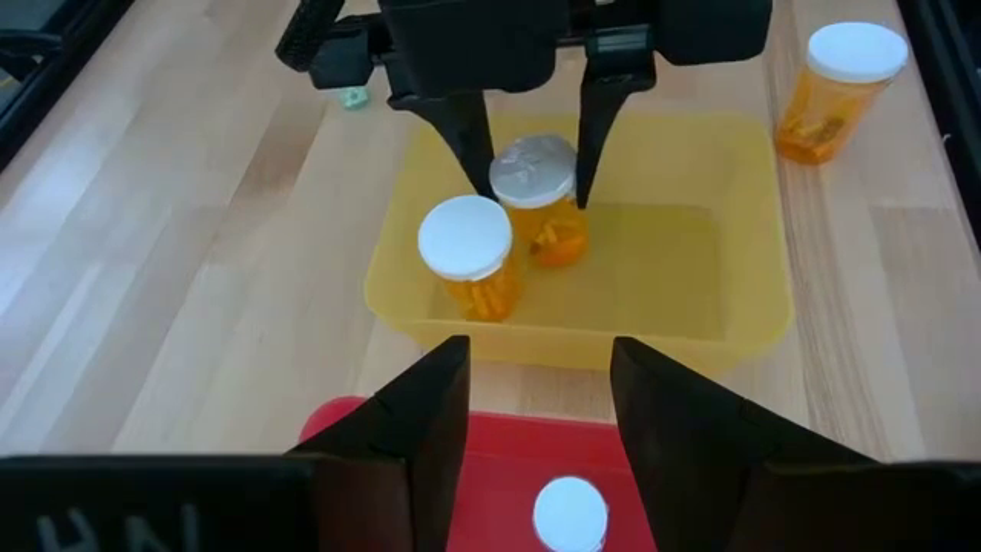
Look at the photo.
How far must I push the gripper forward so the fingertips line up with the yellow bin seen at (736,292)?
6.0 inches.
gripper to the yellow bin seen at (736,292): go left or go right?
Right.
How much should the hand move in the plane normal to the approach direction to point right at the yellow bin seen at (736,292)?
4.7 inches to the right; 1.6 inches down.
